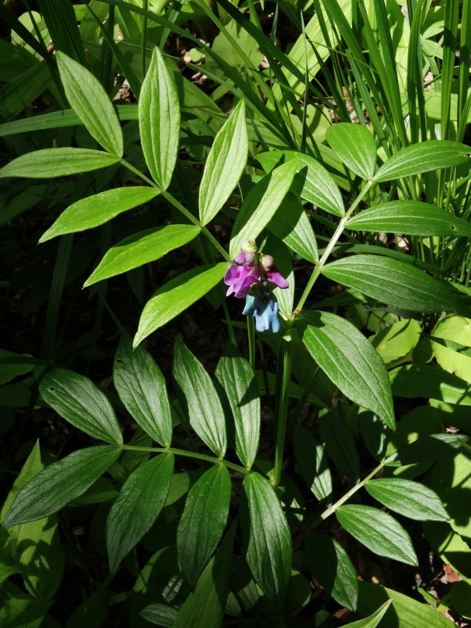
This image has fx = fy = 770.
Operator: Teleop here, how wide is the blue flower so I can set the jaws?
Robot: 13 millimeters
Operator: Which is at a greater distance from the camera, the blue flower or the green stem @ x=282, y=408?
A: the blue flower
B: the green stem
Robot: B
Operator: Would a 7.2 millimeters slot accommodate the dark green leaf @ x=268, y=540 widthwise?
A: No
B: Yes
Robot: A
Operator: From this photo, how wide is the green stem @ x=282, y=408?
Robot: 3 millimeters
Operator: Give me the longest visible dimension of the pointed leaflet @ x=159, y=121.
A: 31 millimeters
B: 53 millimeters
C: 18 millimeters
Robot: B
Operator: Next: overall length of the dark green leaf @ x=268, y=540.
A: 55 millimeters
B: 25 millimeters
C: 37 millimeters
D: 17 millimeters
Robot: A
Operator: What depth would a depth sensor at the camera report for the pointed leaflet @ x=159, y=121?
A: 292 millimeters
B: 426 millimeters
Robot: A
